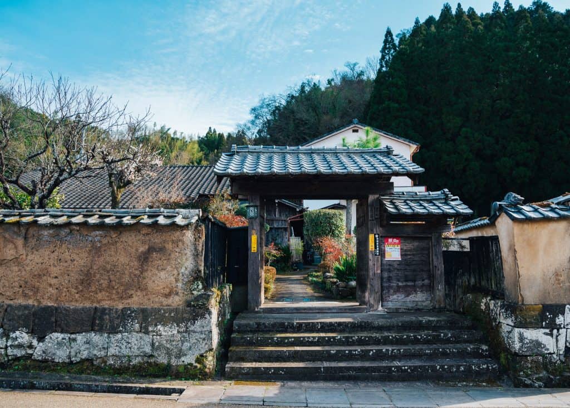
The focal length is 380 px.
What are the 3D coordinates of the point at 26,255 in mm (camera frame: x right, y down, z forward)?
(-4432, 885, 6504)

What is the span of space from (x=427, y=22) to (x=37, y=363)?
39.5m

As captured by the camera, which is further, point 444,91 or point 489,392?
point 444,91

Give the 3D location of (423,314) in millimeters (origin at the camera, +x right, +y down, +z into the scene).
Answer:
(3006, 2389, 8227)

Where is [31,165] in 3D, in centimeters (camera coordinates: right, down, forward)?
(-818, -125, 1221)

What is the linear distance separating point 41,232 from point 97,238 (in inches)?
38.2

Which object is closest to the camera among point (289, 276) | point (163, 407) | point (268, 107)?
point (163, 407)

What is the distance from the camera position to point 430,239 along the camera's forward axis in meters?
8.73

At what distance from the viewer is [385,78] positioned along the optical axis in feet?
104

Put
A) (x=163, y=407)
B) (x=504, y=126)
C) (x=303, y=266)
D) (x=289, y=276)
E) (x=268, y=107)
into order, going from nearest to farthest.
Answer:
(x=163, y=407)
(x=289, y=276)
(x=303, y=266)
(x=504, y=126)
(x=268, y=107)

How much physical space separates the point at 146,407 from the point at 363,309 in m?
4.94

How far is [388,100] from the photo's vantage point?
3088 centimetres

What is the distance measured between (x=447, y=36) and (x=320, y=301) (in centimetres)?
2919

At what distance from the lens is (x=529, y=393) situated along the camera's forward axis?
5965 millimetres

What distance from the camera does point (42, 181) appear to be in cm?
1051

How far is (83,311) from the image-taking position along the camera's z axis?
249 inches

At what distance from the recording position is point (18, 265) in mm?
6508

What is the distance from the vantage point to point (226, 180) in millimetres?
24094

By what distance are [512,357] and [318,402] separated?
3538mm

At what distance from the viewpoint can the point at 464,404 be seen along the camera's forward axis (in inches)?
213

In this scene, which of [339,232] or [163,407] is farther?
[339,232]

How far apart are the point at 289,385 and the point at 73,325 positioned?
3.70 meters

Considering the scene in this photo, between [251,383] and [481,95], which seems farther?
[481,95]
